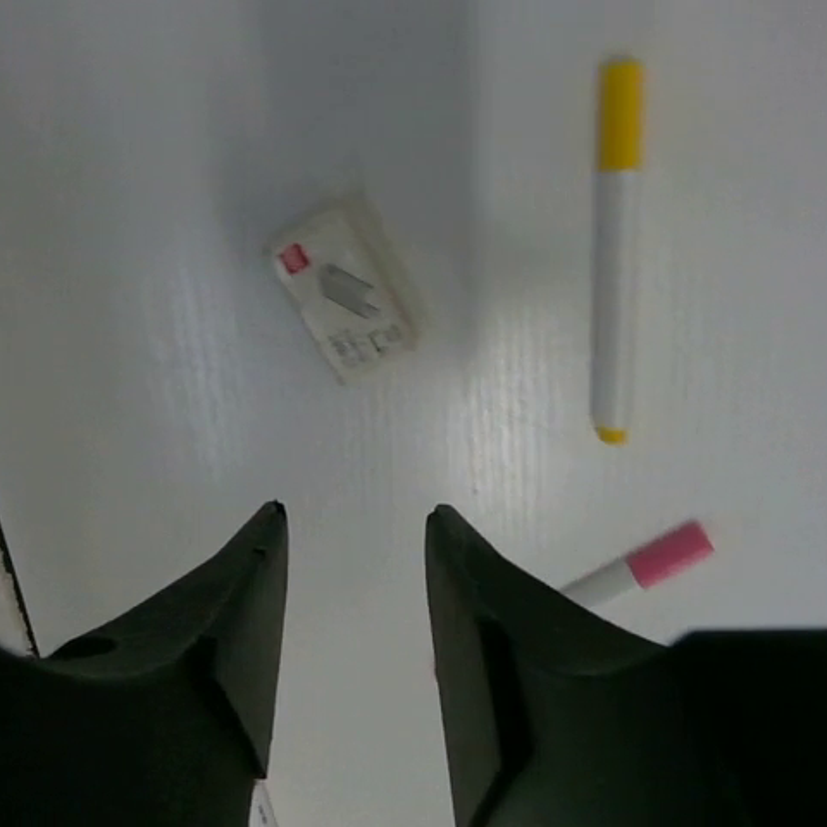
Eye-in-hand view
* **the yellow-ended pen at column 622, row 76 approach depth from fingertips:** 129 mm.
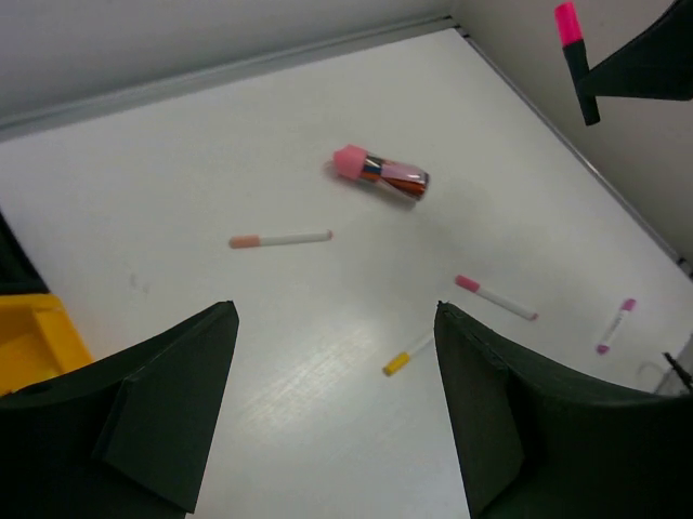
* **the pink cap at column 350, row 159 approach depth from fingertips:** 380 mm.
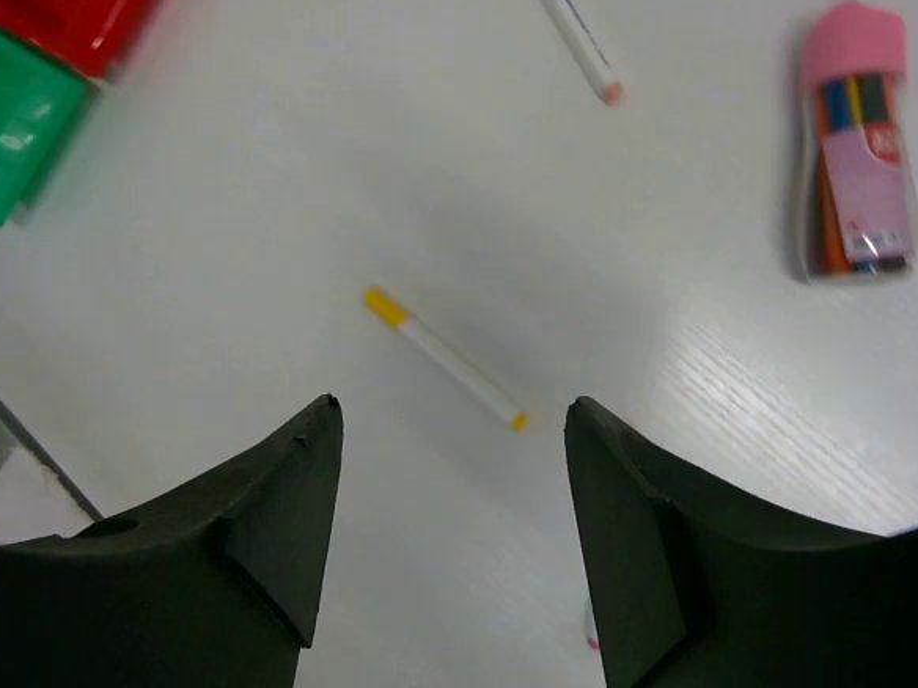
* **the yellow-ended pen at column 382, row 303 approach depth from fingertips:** 169 mm.
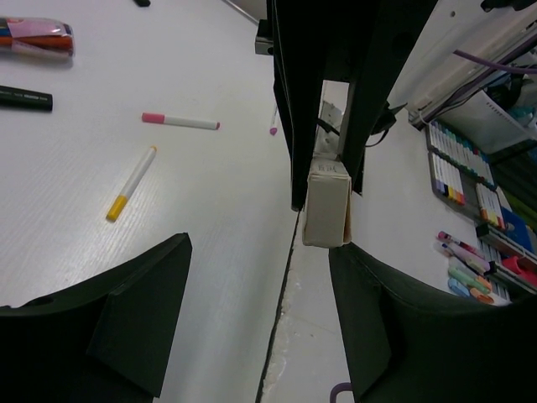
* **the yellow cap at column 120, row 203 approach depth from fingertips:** 179 mm.
